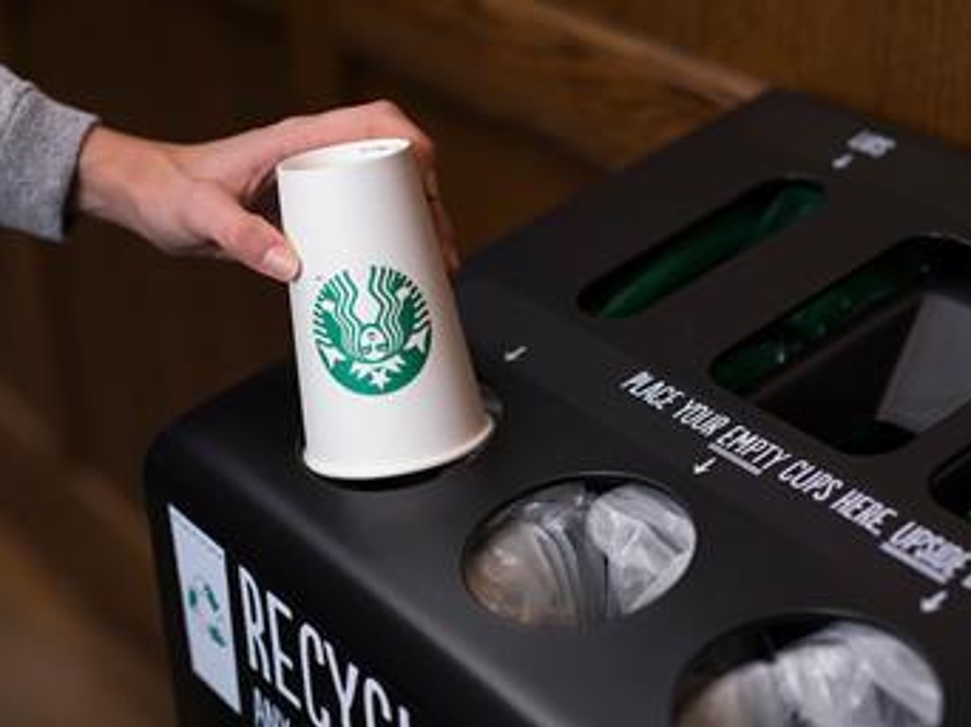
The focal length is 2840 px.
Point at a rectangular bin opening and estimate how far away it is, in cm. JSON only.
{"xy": [901, 345], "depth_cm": 127.9}
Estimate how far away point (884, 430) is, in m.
1.28
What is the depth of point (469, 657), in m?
1.08
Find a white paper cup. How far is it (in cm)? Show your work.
Position in the image: (376, 316)
Endpoints: (344, 143), (401, 475)
Size in the image = sqrt((401 - 344)^2 + (475 - 143)^2) = 337 px
Real size: about 13.6 cm
Distance from the camera = focal length * real size / size in the image = 2840 * 13.6 / 337 = 114.6 cm
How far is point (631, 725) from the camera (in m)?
1.04
